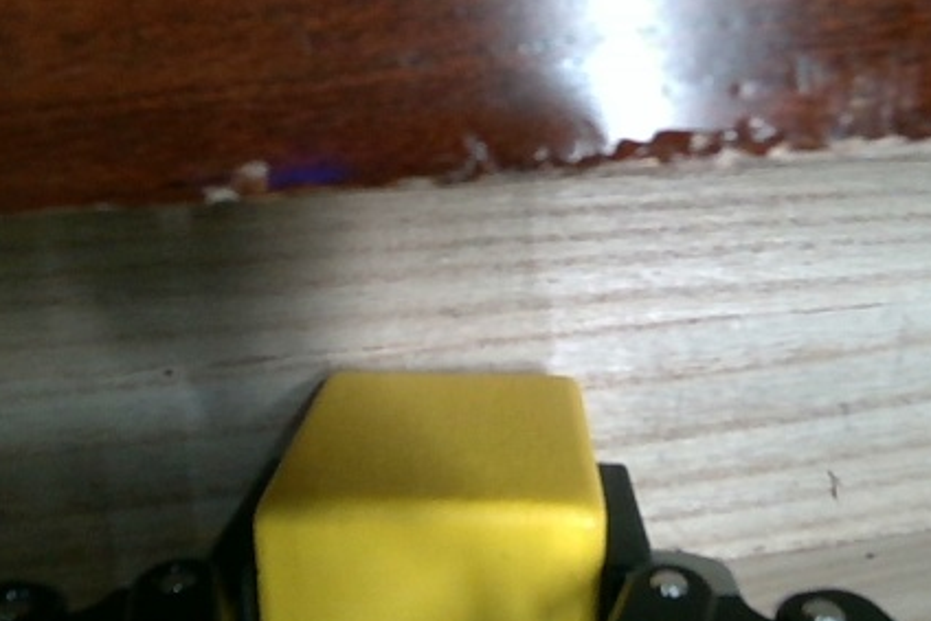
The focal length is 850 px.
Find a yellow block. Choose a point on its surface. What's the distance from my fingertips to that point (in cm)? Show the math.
Where the fingertips would meet: pixel (452, 510), depth ≈ 16.4 cm
Yellow block: pixel (431, 516), depth ≈ 11.7 cm
Forward = object depth − fingertip depth = 11.7 − 16.4 = -4.7 cm
Right of the fingertips ≈ 0.0 cm
Down from the fingertips ≈ -1.6 cm
Straight-line distance = √(forward² + right² + down²) = √((-4.7)² + 0.0² + (-1.6)²) = 5.0 cm
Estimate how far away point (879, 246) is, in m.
0.181
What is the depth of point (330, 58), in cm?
7.6
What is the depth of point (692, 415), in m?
0.178
